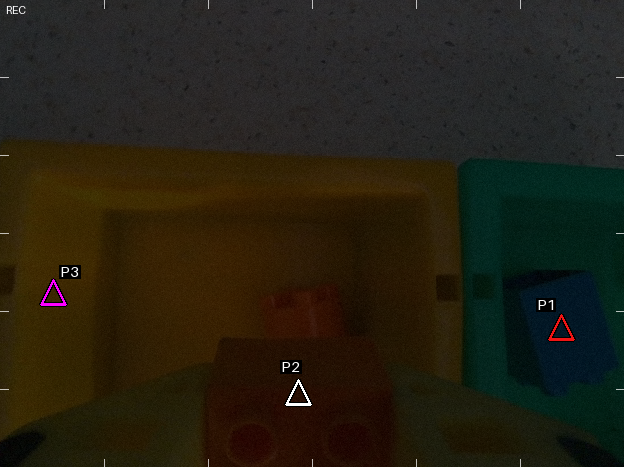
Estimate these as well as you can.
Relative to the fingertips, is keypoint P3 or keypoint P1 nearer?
Keypoint P3.

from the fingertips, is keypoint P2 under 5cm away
Yes.

